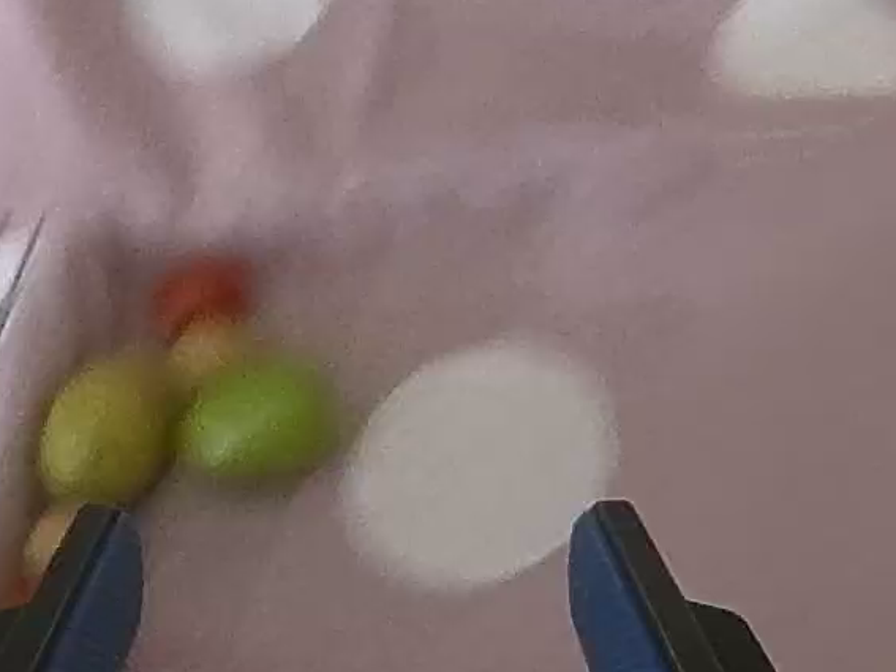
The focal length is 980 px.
Question: Would the green fruit near <267, 416> be in the half of this photo touching the neighbouring image if the neighbour went on the right?
Answer: no

Question: If the camera wanted to lean toward the red fruit near <206, 288>, which way would it lean, right or left?
Answer: left

Question: Which of the green fruit near <267, 416> or the red fruit near <206, 288> survives longer if the picture is cropped upward from its bottom?
Answer: the red fruit

